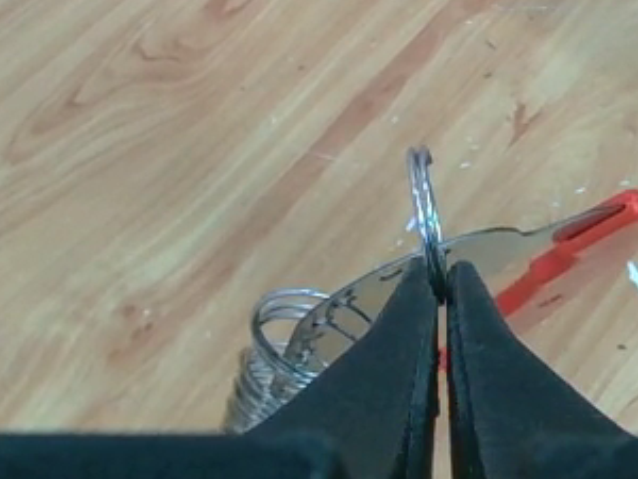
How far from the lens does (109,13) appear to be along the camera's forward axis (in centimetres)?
46.7

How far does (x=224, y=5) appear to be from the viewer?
0.47m

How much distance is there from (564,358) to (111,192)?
0.21 m

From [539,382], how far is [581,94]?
0.36m

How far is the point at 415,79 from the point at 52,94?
17.2 cm

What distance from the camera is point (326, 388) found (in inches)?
3.66

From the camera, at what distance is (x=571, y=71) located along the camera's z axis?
1.434ft

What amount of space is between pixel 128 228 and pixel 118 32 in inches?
4.23

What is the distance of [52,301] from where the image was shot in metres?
0.41

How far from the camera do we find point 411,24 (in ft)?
1.49

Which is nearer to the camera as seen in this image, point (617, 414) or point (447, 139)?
point (617, 414)

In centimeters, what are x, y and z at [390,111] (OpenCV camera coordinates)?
(3.5, -6.1, 43.4)

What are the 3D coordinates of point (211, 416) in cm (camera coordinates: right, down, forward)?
(-4.1, 6.9, 38.2)

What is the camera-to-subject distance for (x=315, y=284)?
401 millimetres

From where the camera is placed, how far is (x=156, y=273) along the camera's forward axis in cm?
40.9

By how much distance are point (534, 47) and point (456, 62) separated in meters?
0.04

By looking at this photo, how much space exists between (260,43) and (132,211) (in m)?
0.10

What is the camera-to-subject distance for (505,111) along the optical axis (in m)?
0.43

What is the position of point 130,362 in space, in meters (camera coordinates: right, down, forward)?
(-0.075, 0.049, 0.394)
